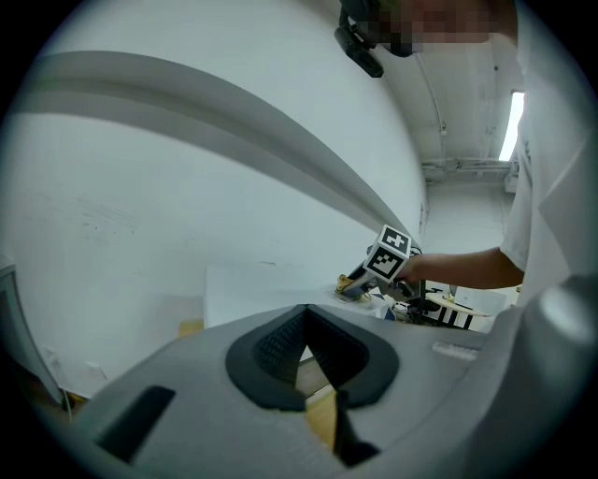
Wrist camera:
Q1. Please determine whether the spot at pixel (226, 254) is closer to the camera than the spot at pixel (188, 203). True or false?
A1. False.

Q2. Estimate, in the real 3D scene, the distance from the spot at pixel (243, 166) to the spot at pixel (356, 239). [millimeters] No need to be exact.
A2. 868 mm.

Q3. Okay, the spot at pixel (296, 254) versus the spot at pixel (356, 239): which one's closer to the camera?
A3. The spot at pixel (296, 254).

